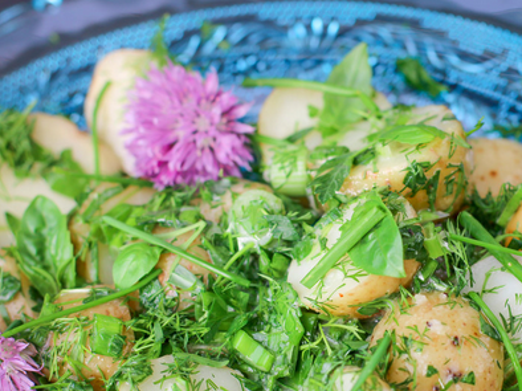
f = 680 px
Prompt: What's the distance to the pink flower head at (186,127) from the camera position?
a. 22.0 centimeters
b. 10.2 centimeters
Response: a. 22.0 centimeters

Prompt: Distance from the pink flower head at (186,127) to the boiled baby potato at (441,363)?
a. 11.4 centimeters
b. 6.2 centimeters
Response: a. 11.4 centimeters

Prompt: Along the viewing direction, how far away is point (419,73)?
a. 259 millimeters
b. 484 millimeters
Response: a. 259 millimeters

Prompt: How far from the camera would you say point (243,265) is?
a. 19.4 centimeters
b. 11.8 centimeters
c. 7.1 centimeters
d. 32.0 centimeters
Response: a. 19.4 centimeters

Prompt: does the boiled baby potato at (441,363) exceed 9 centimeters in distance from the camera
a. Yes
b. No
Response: a. Yes

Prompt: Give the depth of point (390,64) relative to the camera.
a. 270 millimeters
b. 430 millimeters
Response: a. 270 millimeters

